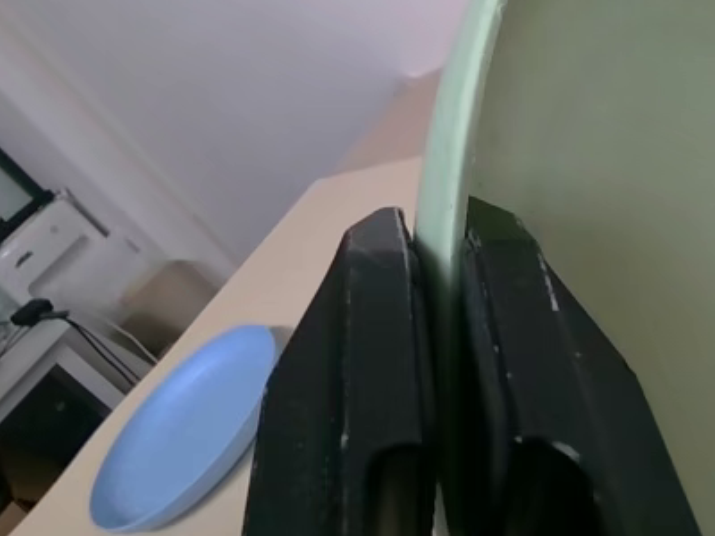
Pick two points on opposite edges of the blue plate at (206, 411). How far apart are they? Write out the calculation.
Physical size ≈ 18.7 cm
Edges: (106, 529), (271, 337)
Size in the image = √((271 - 106)² + (529 - 337)²) = 253 px
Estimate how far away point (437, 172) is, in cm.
8.1
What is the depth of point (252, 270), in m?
0.787
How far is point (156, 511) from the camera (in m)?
0.484
